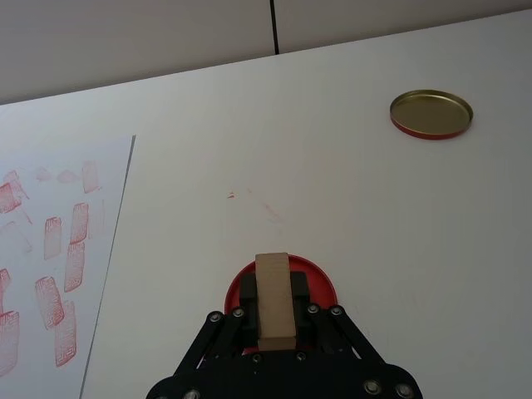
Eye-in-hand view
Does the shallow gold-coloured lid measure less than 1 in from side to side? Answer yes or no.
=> No
